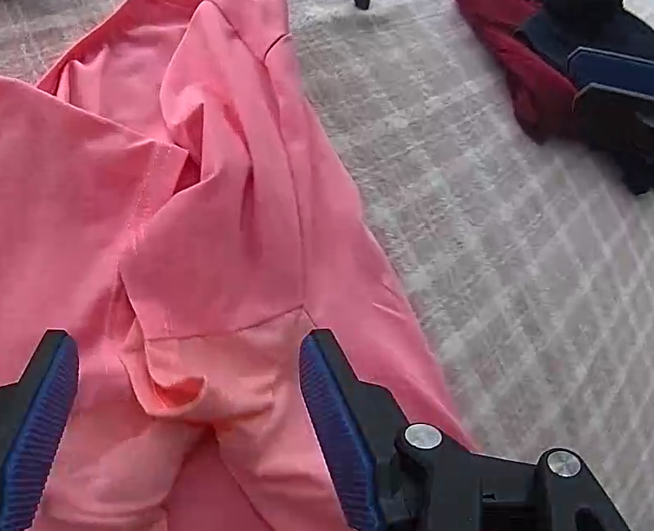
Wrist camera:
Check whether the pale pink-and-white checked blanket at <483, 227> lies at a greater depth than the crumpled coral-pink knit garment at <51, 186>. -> yes
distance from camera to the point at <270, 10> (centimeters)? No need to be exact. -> 22 centimeters
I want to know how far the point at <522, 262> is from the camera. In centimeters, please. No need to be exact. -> 30 centimeters
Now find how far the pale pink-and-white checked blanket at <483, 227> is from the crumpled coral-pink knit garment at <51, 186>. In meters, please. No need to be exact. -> 0.23 meters
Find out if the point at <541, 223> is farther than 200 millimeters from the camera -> yes
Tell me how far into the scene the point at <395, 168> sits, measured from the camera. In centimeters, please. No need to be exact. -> 27 centimeters
